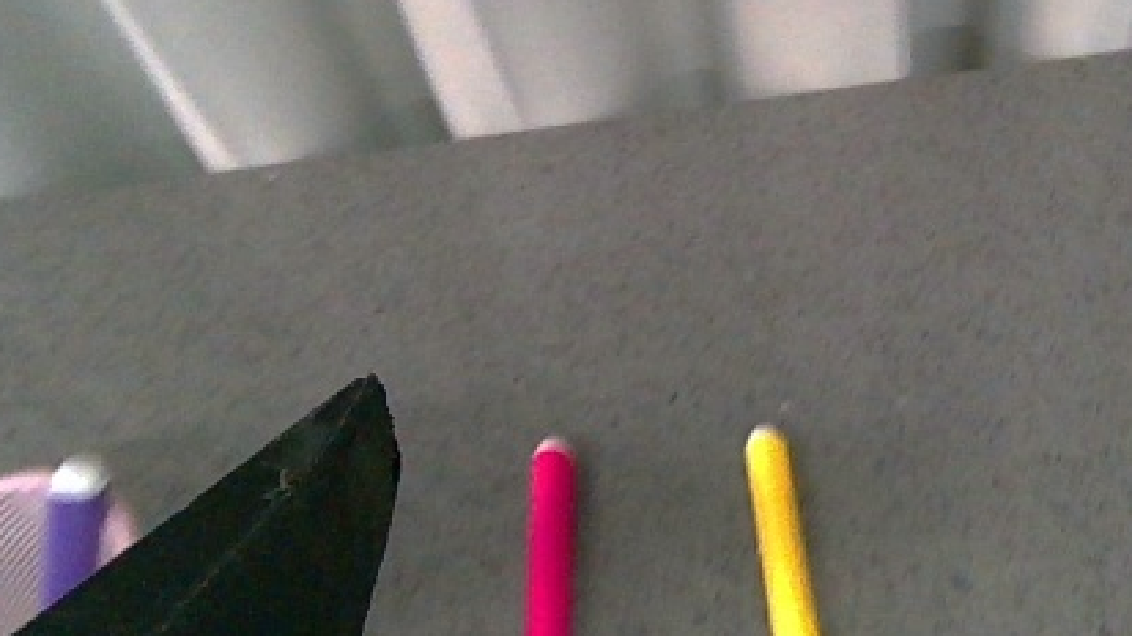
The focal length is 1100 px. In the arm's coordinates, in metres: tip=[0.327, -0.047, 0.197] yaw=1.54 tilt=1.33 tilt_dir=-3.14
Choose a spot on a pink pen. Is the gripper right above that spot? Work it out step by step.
Pink pen: pixel (552, 467)
Spot straight below the gripper: below the picture
Error right in the picture ≈ -0.117 m
Error up in the picture ≈ 0.170 m
Picture right, in the arm's axes = (cos(yaw), sin(yaw)) = (cos(1.54), sin(1.54)) = (0.031, 1.000)
Picture up, in the arm's axes = (-sin(yaw), cos(yaw)) = (-1.000, 0.031)
Move = error right * picture right + error up * picture up = -0.117 * (0.031, 1.000) + 0.170 * (-1.000, 0.031) = (-0.174, -0.112) m
Target = tip + move = (0.327, -0.047) + (-0.174, -0.112) = (0.153, -0.159) m
Distance to move = sqrt((-0.174)^2 + (-0.112)^2) = 0.207 m
Lined up (within 0.02 m)? 0.207 >= 0.02, so no
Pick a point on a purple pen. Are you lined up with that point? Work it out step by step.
Purple pen: pixel (78, 500)
Spot straight below the gripper: below the picture
Error right in the picture ≈ -0.225 m
Error up in the picture ≈ 0.104 m
Picture right, in the arm's axes = (cos(yaw), sin(yaw)) = (cos(1.54), sin(1.54)) = (0.031, 1.000)
Picture up, in the arm's axes = (-sin(yaw), cos(yaw)) = (-1.000, 0.031)
Move = error right * picture right + error up * picture up = -0.225 * (0.031, 1.000) + 0.104 * (-1.000, 0.031) = (-0.111, -0.222) m
Target = tip + move = (0.327, -0.047) + (-0.111, -0.222) = (0.216, -0.269) m
Distance to move = sqrt((-0.111)^2 + (-0.222)^2) = 0.248 m
Lined up (within 0.02 m)? 0.248 >= 0.02, so no
